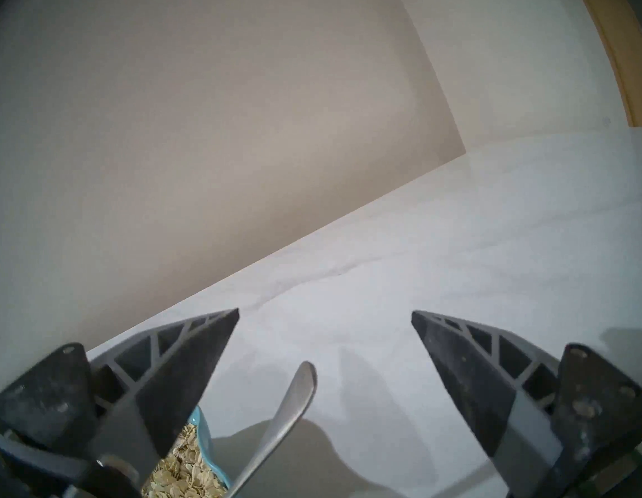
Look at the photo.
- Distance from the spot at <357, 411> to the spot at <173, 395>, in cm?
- 14.7 cm
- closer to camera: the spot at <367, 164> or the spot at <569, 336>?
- The spot at <569, 336>
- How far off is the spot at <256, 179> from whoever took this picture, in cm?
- 85.8 cm
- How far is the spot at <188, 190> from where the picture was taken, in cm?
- 83.4 cm
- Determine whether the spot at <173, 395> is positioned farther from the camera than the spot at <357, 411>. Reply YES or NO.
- NO
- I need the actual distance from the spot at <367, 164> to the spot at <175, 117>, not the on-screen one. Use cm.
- 62.6 cm
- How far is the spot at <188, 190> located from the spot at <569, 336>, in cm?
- 93.0 cm
